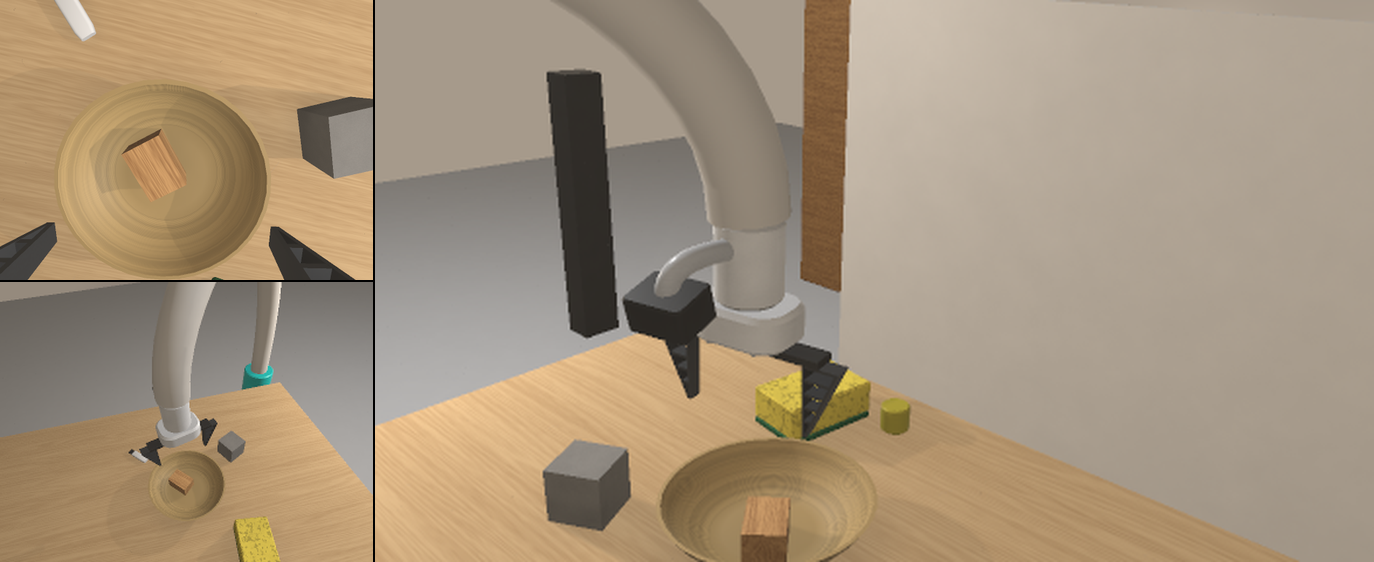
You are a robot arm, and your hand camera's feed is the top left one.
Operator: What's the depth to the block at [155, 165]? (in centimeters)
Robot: 17.5 centimeters
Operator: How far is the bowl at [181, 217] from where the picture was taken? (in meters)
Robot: 0.214 meters
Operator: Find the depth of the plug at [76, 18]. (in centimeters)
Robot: 16.9 centimeters
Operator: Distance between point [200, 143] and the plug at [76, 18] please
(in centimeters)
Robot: 13.0 centimeters
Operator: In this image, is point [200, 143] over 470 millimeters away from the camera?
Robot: no
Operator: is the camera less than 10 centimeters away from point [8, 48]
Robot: no
